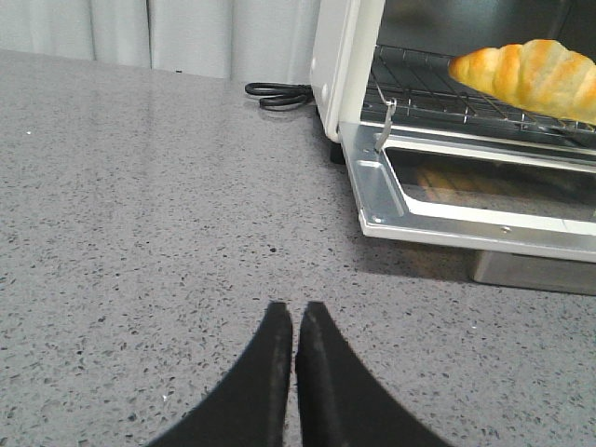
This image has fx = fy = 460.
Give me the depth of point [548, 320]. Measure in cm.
About 25.1 cm
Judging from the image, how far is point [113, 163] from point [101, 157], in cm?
About 1.3 cm
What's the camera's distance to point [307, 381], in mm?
About 89 mm
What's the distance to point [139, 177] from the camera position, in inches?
About 13.1 in
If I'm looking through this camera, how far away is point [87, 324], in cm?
About 20.4 cm
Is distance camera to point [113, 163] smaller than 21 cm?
No
